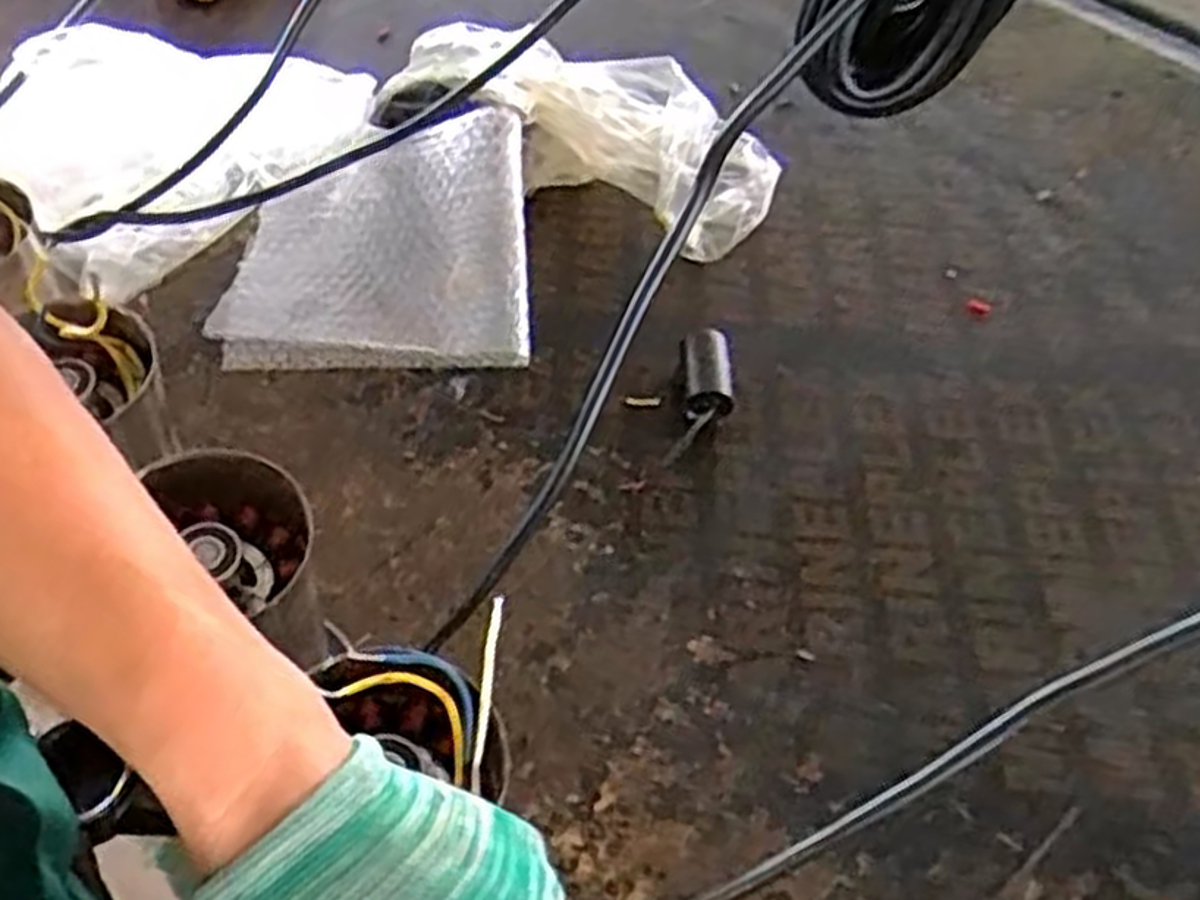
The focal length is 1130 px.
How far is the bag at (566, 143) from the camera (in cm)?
86.5
